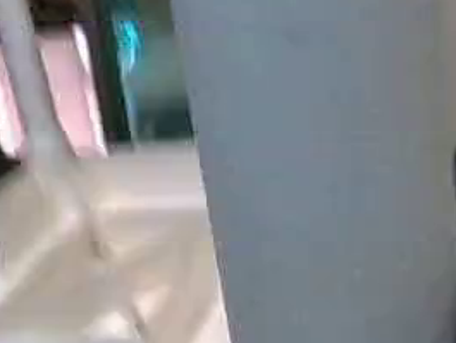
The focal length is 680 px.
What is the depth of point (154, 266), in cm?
39.8
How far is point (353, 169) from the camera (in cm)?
8.6
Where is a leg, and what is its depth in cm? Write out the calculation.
Position in the image: (310, 154)
Endpoints: (207, 193), (454, 174)
Span in pixels = √((454 - 207)² + (193 - 174)²) = 248 px
Physical span ≈ 3.4 cm
Distance from the camera = focal length · physical span / span in pixels = 680 · 3.4 / 248 = 9.3 cm
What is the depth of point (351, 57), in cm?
8.2
